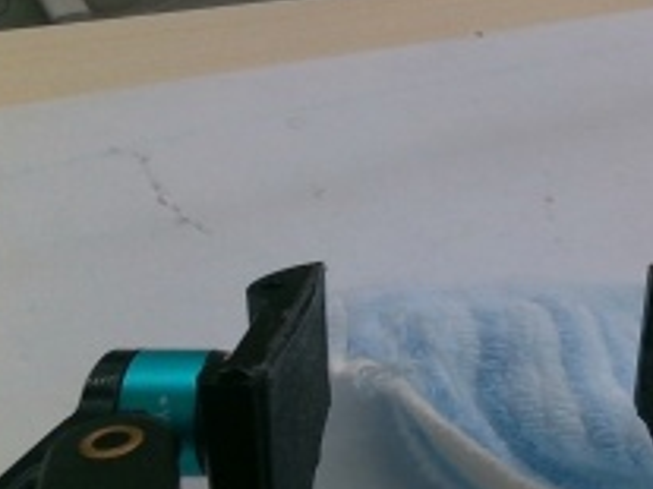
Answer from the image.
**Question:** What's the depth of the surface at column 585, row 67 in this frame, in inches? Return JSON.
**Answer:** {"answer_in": 10.4}

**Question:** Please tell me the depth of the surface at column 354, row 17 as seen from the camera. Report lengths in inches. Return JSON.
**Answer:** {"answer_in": 10.9}

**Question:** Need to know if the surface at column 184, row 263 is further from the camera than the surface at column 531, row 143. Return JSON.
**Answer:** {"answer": false}

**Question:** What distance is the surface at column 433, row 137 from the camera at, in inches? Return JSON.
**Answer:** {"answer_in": 8.8}

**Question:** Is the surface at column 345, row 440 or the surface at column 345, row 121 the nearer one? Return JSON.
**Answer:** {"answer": "surface at column 345, row 440"}

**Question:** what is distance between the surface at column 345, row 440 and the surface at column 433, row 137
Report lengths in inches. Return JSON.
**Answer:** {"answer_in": 4.6}

